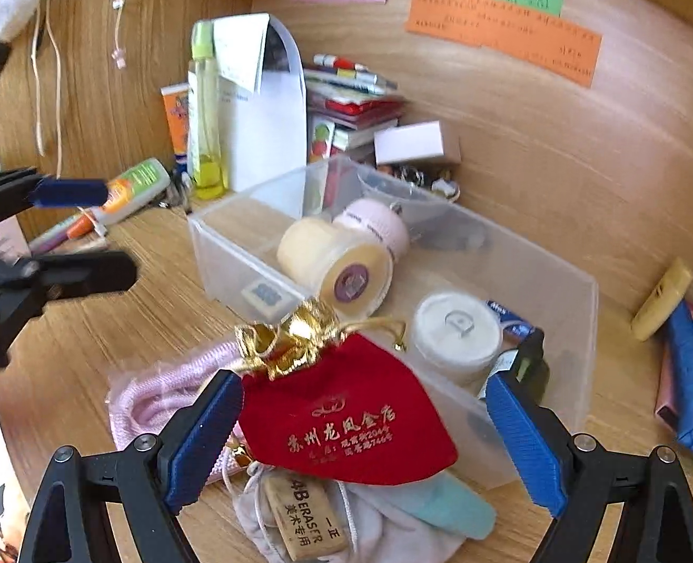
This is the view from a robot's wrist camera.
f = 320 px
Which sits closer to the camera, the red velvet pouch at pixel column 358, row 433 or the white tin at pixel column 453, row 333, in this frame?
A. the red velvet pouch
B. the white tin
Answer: A.
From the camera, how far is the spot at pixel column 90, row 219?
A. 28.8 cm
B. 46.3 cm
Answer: A.
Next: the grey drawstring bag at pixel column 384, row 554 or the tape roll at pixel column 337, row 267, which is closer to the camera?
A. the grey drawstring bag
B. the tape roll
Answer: A.
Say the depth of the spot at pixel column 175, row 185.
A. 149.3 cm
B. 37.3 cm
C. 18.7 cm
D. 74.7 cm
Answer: B.
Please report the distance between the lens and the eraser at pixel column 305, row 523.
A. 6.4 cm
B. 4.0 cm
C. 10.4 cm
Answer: C.
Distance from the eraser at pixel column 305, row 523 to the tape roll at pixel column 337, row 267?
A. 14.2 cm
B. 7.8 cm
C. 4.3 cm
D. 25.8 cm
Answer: A.
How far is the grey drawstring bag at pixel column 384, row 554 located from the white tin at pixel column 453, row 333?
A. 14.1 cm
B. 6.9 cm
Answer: A.
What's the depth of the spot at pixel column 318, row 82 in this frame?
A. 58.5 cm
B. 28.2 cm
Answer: B.
